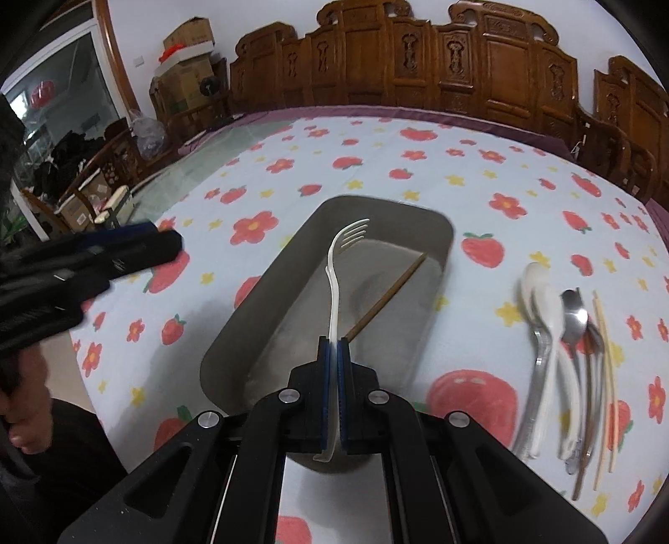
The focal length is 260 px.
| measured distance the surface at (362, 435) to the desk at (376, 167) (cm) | 38.6 |
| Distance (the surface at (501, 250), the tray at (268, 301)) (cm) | 23.9 |
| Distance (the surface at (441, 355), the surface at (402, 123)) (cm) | 54.4 |
